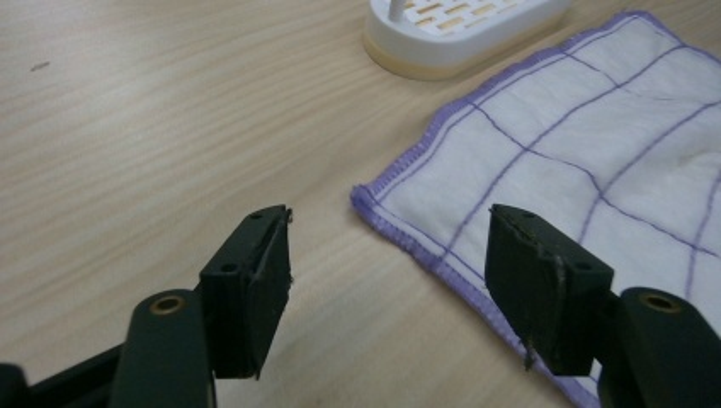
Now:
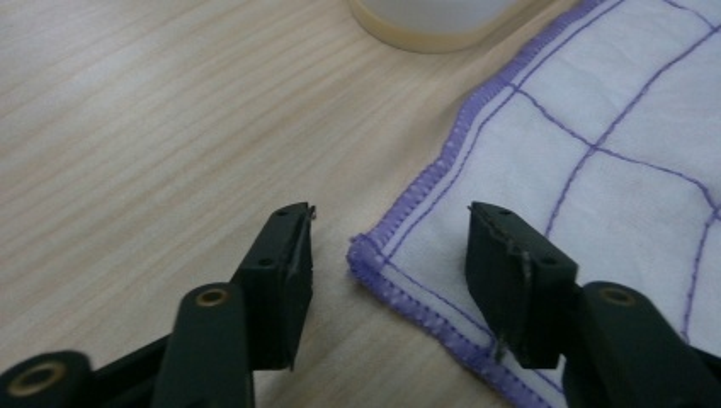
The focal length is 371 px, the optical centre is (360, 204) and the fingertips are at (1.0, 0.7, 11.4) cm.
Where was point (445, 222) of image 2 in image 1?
[420, 184]
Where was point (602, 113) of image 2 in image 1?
[534, 128]
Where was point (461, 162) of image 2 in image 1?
[434, 148]
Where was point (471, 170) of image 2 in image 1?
[441, 154]
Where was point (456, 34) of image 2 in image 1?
[438, 68]
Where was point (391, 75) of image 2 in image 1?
[389, 91]
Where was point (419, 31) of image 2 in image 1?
[410, 63]
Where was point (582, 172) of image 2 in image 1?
[516, 163]
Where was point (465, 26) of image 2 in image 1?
[444, 62]
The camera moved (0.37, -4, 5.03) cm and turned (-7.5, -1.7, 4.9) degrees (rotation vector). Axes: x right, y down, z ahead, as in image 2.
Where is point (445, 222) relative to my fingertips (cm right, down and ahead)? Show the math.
Same point in image 1: (420, 184)
Lens distortion: small
With the camera's turn undone = (420, 184) rotated by (7.5, 1.7, -4.9) degrees = (428, 129)
Parallax in y = 129 − 222 = -93 px
Pixels from centre = 129 − 204 = -75 px
Depth = (focal length × move down − pixels from centre × move ahead) ÷ parallax = (371 × (-4) − (-75) × 5.03) ÷ (-93) = (-1484 − (-377.25)) ÷ (-93) = -1106.75 ÷ (-93) = 11.9 cm
Right of the camera = (x − centre x) × depth ÷ focal length = (445 − 360) × 11.9 ÷ 371 = 2.7 cm
Down from the camera = (y − centre y) × depth ÷ focal length = (222 − 204) × 11.9 ÷ 371 = 0.6 cm
From the fingertips = (right, down, depth) − fingertips = (2.7, 0.6, 11.9) − (1.0, 0.7, 11.4) = (1.7, -0.1, 0.5) cm
Between the fingers? yes
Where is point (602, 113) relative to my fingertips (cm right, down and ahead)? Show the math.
Same point in image 1: (534, 128)
Lens distortion: small
With the camera's turn undone = (534, 128) rotated by (7.5, 1.7, -4.9) degrees = (545, 58)
Parallax in x = 545 − 602 = -57 px
Pixels from centre = 545 − 360 = 185 px
Depth = (focal length × move right − pixels from centre × move ahead) ÷ parallax = (371 × 0.37 − 185 × 5.03) ÷ (-57) = (137.27 − 930.55) ÷ (-57) = -793.28 ÷ (-57) = 13.9 cm
Right of the camera ≈ 9.2 cm
Down from the camera ≈ -3.5 cm
From the fingertips = (right, down, depth) − fingertips = (9.2, -3.5, 13.9) − (1.0, 0.7, 11.4) = (8.2, -4.2, 2.5) cm
Between the fingers? no
